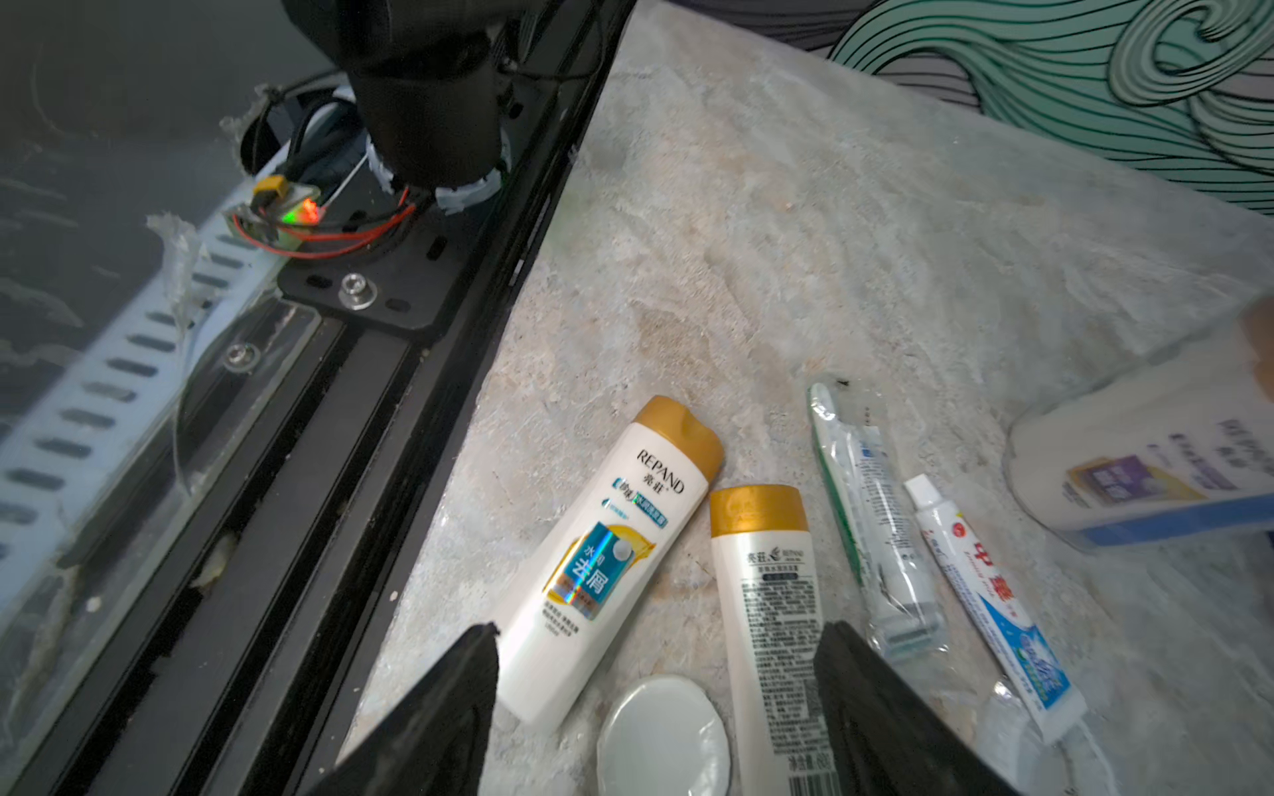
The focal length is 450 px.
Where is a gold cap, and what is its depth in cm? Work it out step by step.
Pixel: (661, 416)
Endpoints: (647, 403), (721, 463)
Size in the image = √((721 - 647)² + (463 - 403)²) = 95 px
Real size ≈ 4.2 cm
Depth = focal length · real size / size in the image = 450 · 4.2 / 95 = 19.9 cm
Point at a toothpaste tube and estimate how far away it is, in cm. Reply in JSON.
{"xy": [1055, 700], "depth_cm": 19.0}
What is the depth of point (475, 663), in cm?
8.8
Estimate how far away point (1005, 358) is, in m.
0.294
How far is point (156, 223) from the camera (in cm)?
21.1
